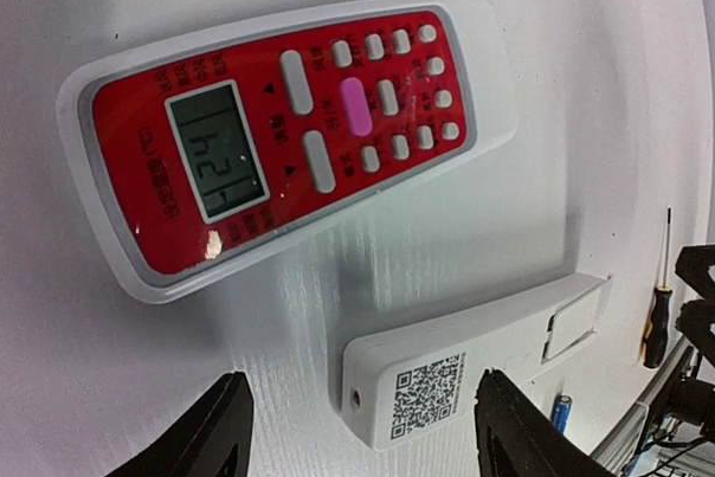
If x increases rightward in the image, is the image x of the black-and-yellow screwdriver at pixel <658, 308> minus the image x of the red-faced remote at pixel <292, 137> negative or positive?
positive
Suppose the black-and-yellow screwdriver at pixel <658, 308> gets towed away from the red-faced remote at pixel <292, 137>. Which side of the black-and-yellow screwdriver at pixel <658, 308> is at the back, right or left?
left
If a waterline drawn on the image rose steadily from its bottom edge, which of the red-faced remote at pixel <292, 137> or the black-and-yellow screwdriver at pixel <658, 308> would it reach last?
the red-faced remote
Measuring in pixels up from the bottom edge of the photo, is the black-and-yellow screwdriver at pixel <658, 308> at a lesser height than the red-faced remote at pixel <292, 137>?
yes
